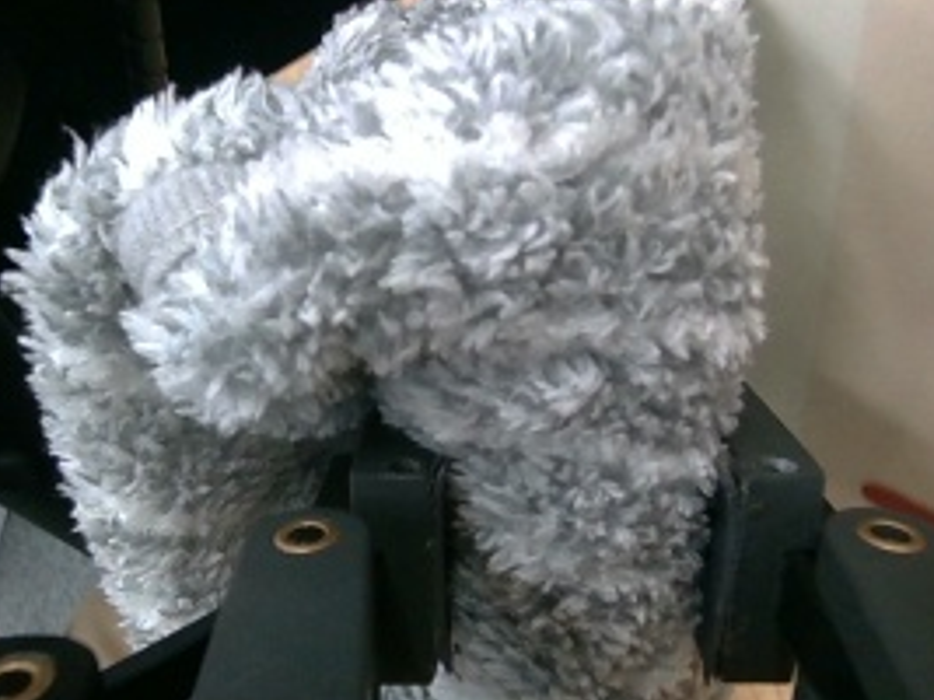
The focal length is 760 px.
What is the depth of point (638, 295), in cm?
7.0
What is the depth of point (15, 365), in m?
0.300
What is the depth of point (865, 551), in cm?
6.8
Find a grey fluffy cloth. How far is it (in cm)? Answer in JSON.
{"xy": [435, 236], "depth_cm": 6.7}
